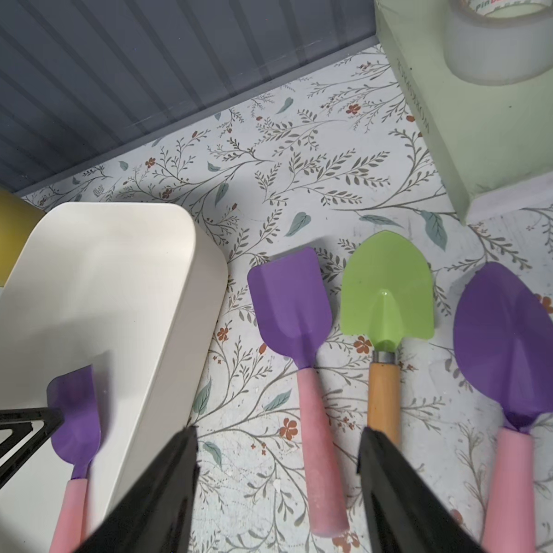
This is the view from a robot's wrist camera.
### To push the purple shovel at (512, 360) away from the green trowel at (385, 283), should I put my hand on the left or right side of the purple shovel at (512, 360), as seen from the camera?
left

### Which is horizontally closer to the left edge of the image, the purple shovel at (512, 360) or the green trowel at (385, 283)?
the green trowel

